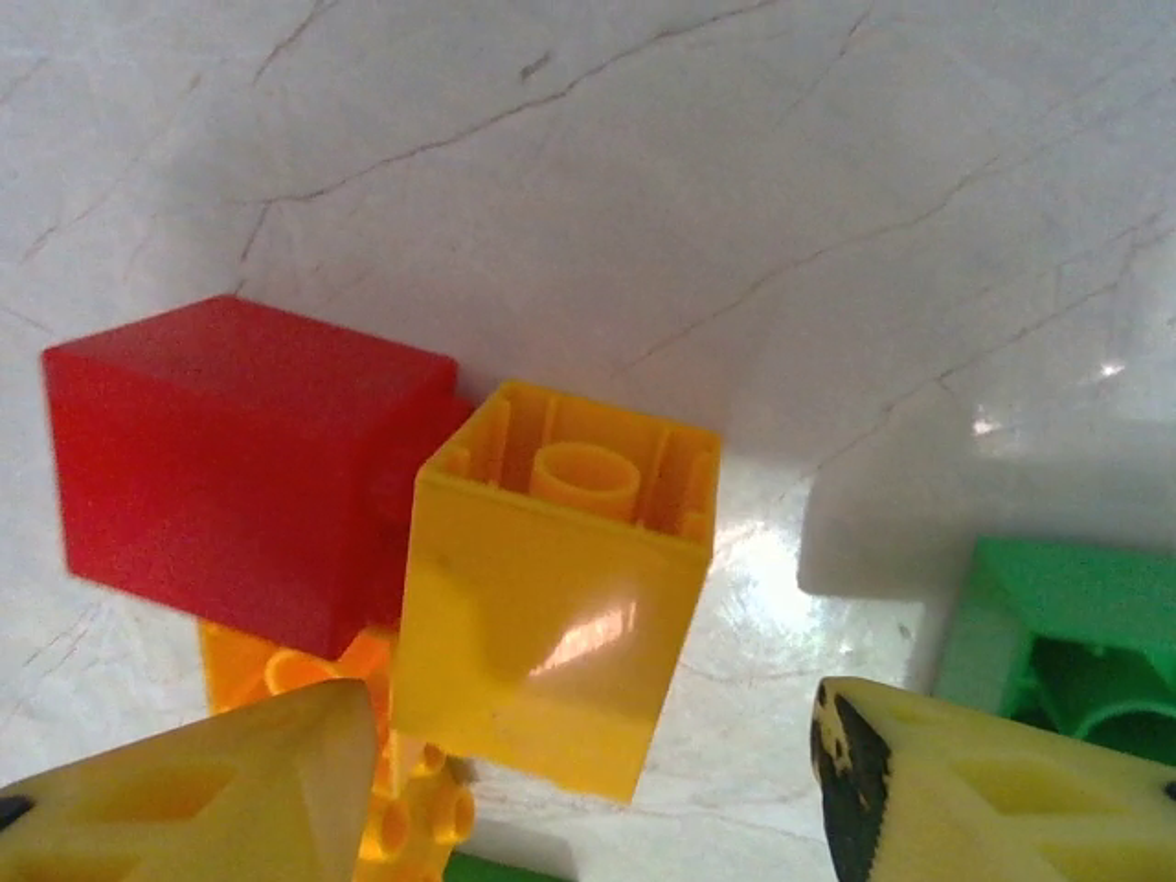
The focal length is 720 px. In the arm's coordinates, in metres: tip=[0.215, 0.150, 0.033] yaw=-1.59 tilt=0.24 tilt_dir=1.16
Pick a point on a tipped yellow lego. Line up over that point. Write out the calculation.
Tipped yellow lego: at (552, 609)
Spot straight below the gripper: (591, 715)
Gap right in the picture ≈ -0.004 m
Gap up in the picture ≈ 0.019 m
Picture right, in the arm's axes = (cos(yaw), sin(yaw)) = (cos(-1.59), sin(-1.59)) = (-0.019, -1.000)
Picture up, in the arm's axes = (-sin(yaw), cos(yaw)) = (1.000, -0.019)
Move = gap right × picture right + gap up × picture up = -0.004 × (-0.019, -1.000) + 0.019 × (1.000, -0.019) = (0.019, 0.004) m
Goal = tip + move = (0.215, 0.150) + (0.019, 0.004) = (0.234, 0.154) m
Distance to move = √(0.019² + 0.004²) = 0.019 m
Lined up before the move (within 0.02 m)? 0.019 < 0.02, so yes
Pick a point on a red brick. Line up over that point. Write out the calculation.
Red brick: at (237, 458)
Spot straight below the gripper: (591, 715)
Gap right in the picture ≈ -0.039 m
Gap up in the picture ≈ 0.036 m
Picture right, in the arm's axes = (cos(yaw), sin(yaw)) = (cos(-1.59), sin(-1.59)) = (-0.019, -1.000)
Picture up, in the arm's axes = (-sin(yaw), cos(yaw)) = (1.000, -0.019)
Move = gap right × picture right + gap up × picture up = -0.039 × (-0.019, -1.000) + 0.036 × (1.000, -0.019) = (0.037, 0.038) m
Goal = tip + move = (0.215, 0.150) + (0.037, 0.038) = (0.252, 0.188) m
Distance to move = √(0.037² + 0.038²) = 0.053 m
Lined up before the move (within 0.02 m)? 0.053 ≥ 0.02, so no
